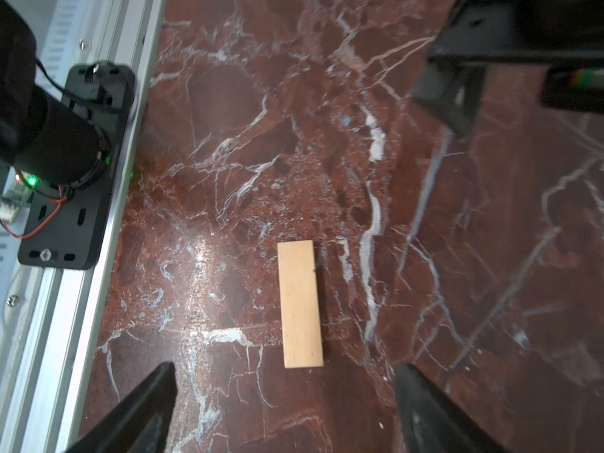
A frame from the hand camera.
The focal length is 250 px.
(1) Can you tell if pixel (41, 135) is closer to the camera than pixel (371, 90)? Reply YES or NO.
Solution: YES
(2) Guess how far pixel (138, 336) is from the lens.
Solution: 0.209 m
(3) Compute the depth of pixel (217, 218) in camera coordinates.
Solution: 0.229 m
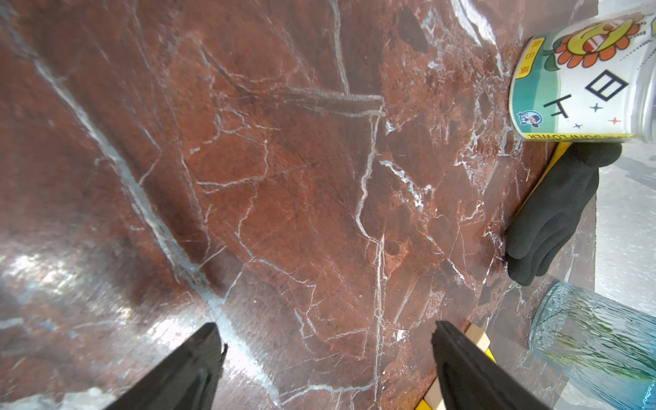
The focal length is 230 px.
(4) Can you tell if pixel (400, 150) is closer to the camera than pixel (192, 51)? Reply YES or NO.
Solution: NO
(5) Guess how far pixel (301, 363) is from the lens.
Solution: 0.146 m
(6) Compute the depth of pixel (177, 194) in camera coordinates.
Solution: 0.095 m
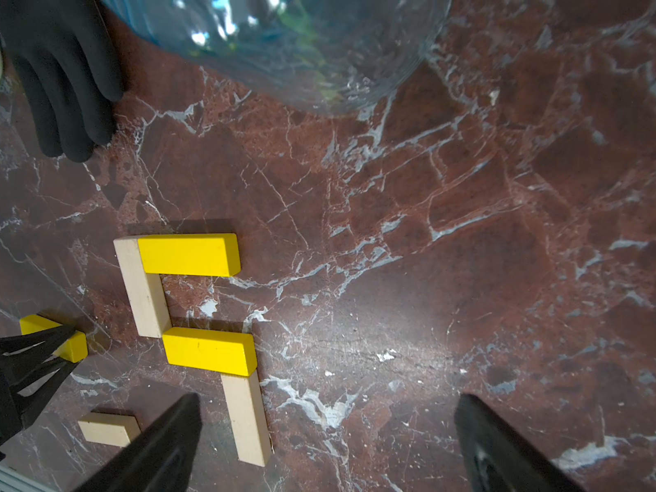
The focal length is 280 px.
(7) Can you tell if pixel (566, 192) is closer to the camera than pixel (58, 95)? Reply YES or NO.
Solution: YES
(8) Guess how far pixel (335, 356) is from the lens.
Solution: 0.219 m
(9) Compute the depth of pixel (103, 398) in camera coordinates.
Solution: 0.343 m
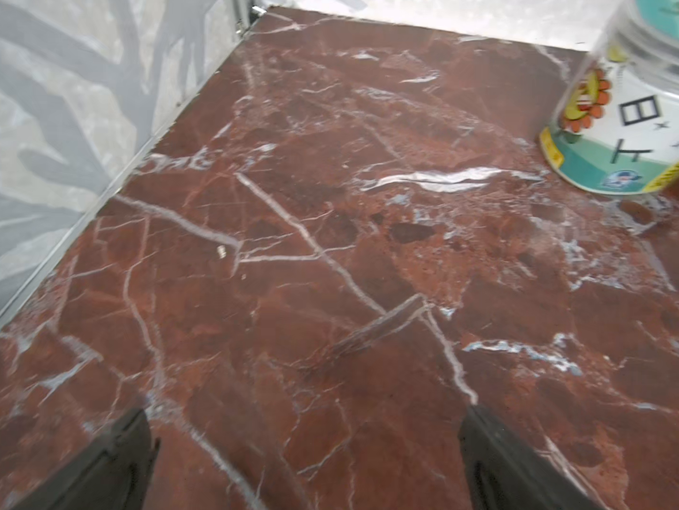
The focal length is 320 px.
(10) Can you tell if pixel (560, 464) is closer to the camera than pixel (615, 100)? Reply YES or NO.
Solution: YES
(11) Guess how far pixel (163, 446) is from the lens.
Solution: 0.147 m
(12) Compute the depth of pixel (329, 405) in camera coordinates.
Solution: 0.161 m
